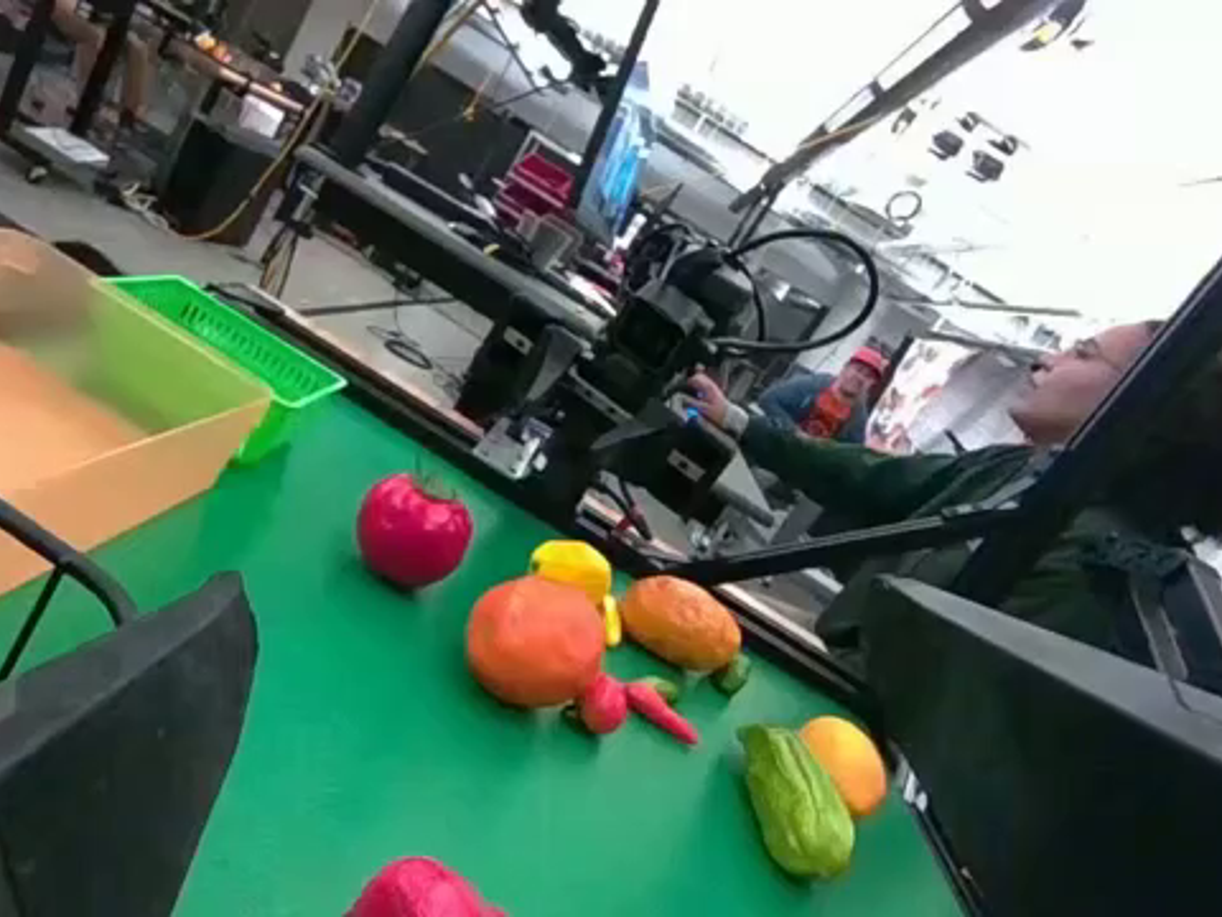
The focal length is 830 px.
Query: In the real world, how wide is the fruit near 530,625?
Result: Approx. 2.9 inches.
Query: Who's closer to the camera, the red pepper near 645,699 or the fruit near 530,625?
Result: The fruit.
